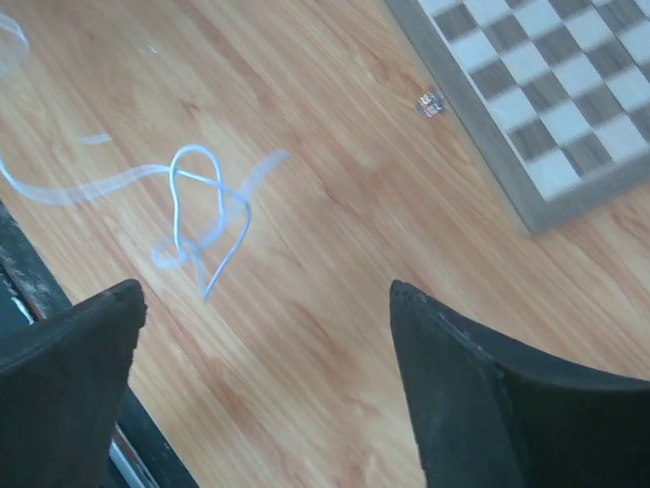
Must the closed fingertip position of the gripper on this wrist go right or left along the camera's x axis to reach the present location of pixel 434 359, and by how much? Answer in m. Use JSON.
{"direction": "right", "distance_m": 0.048}

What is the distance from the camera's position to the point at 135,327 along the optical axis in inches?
5.36

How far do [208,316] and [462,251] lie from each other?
0.229 metres

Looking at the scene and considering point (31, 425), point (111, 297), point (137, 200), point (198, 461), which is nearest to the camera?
point (31, 425)

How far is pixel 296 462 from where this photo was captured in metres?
0.365

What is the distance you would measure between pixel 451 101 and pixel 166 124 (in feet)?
0.859

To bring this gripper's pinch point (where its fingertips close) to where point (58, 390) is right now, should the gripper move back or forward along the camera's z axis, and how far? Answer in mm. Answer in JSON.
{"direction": "back", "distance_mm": 59}

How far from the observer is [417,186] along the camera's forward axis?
15.58 inches

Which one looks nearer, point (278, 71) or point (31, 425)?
point (31, 425)

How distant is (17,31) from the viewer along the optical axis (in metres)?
0.424

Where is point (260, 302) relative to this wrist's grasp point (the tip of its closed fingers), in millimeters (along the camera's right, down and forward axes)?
(-37, 35, 236)

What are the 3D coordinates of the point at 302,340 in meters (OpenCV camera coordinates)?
(-0.021, 0.083, 0.379)

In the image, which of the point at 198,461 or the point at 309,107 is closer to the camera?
the point at 198,461

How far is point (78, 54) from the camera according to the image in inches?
16.49

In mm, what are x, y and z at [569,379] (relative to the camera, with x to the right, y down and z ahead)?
(37, 20, 69)

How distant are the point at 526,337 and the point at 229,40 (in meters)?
0.382

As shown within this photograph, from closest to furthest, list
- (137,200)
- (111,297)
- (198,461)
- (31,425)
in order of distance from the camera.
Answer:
(31,425)
(111,297)
(198,461)
(137,200)

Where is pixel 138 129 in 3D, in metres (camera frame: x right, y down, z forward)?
(-0.182, -0.111, 0.407)

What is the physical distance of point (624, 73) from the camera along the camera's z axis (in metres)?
0.380

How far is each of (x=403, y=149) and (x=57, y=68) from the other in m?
0.357

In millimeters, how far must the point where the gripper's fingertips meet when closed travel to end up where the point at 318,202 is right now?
253

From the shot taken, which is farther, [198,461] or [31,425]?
[198,461]

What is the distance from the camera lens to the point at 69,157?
40.4cm

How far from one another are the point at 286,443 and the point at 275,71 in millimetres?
337

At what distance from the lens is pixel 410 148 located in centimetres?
40.0

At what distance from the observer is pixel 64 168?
0.403 metres

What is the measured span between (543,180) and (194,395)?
0.345 m
